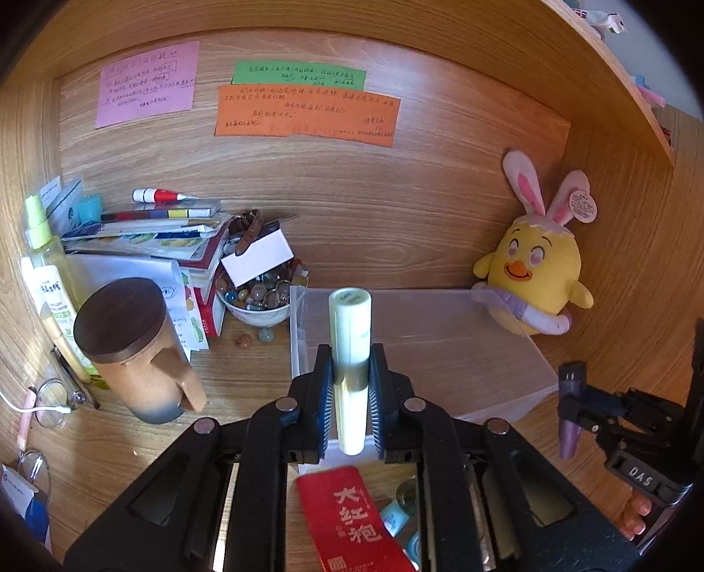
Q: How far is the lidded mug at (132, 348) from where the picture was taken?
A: ~13.4 centimetres
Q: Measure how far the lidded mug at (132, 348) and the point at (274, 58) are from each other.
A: ~30.3 centimetres
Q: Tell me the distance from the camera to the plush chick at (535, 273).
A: ~30.7 centimetres
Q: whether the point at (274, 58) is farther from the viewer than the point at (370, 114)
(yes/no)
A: No
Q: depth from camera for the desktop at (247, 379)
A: ~25.7 centimetres
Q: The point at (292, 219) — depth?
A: ~33.1 centimetres
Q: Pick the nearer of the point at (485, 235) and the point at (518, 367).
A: The point at (518, 367)
